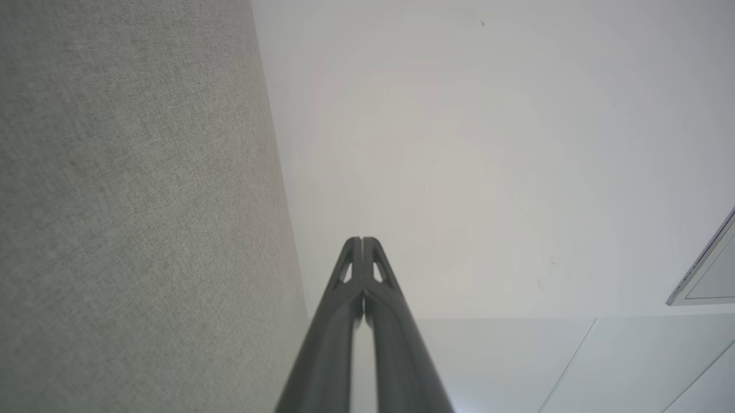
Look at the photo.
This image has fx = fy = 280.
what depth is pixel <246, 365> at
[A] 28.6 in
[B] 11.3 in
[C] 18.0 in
[B] 11.3 in

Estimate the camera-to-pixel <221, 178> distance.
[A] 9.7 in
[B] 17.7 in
[A] 9.7 in

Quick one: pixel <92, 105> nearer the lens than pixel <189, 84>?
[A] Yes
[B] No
[A] Yes

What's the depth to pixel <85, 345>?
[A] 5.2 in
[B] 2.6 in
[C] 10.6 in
[A] 5.2 in

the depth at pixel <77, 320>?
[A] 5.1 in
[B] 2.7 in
[A] 5.1 in

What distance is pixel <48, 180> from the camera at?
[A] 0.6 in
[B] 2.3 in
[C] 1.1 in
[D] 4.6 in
[D] 4.6 in

